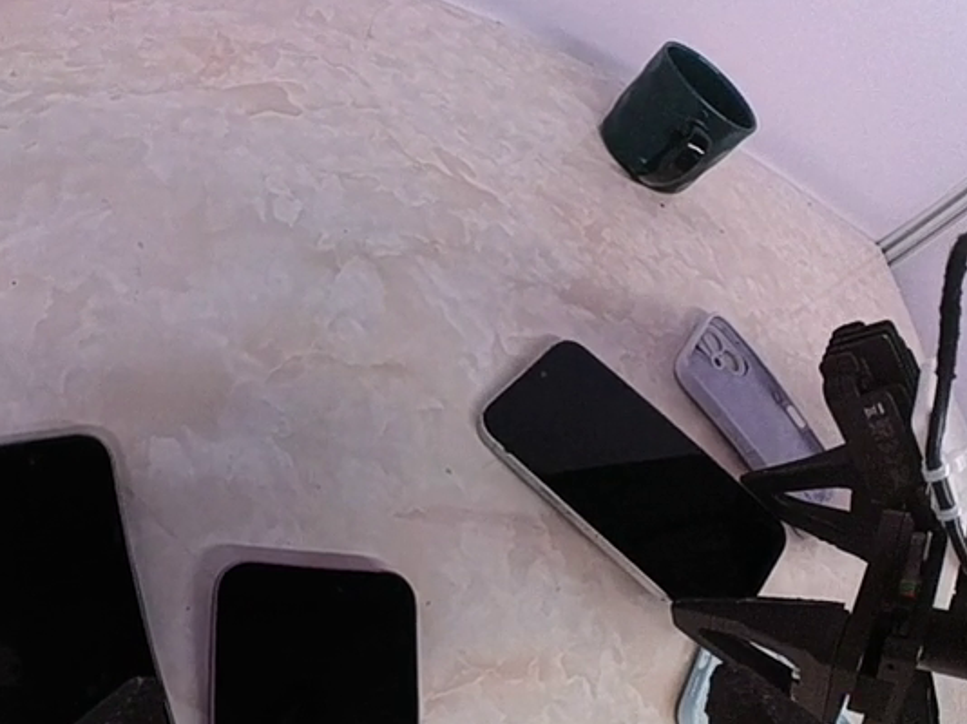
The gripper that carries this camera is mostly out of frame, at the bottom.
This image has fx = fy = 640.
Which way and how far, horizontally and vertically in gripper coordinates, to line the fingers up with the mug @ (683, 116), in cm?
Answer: Aligning the claw with the mug @ (683, 116) in the end effector's frame takes 16.9 centimeters to the right and 9.1 centimeters up.
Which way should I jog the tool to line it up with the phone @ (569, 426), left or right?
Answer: For the phone @ (569, 426), it's right.
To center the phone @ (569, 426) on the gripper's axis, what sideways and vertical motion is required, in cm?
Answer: To line the gripper up with the phone @ (569, 426) in its own frame, it should move 6.4 centimeters to the right and 5.1 centimeters down.
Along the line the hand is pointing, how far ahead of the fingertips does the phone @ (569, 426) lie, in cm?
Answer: Approximately 19.2 centimeters.
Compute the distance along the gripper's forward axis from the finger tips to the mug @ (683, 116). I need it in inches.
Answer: I'd say 13.9 inches.
